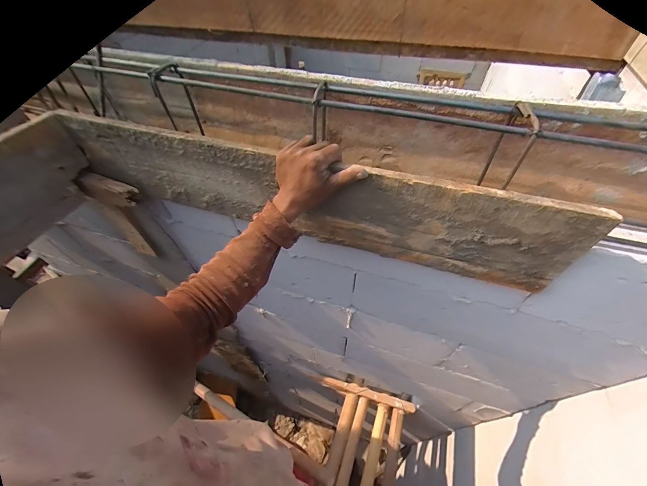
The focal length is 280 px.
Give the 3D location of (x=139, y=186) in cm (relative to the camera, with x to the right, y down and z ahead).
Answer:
(-40.6, -12.4, 61.7)

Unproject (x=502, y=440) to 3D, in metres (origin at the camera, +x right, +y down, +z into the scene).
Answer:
(0.630, 0.695, 0.989)

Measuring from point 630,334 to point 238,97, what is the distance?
31.45 inches

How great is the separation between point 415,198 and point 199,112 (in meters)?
0.431

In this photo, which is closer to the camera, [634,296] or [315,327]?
[634,296]

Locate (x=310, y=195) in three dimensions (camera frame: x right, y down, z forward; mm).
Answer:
(-19, -69, 405)

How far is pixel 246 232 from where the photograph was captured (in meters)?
0.415

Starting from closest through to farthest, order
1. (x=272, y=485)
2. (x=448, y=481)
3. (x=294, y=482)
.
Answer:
1. (x=272, y=485)
2. (x=294, y=482)
3. (x=448, y=481)

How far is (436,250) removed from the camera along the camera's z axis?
0.463 metres

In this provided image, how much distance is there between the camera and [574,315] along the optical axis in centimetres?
50.3

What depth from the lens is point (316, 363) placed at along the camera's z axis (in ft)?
4.111

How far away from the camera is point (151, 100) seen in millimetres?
528

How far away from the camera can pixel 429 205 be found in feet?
1.318

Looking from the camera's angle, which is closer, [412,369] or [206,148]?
[206,148]

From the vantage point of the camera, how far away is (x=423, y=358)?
853 mm

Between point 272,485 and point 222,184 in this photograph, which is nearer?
point 272,485

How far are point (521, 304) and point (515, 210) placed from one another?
0.841 ft

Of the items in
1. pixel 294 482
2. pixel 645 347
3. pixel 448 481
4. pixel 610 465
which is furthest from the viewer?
pixel 448 481

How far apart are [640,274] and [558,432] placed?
59.8 centimetres

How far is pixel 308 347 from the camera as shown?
112.0 cm

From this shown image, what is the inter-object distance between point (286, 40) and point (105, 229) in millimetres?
962

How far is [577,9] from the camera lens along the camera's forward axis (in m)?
0.814

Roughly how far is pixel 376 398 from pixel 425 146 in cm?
123.9
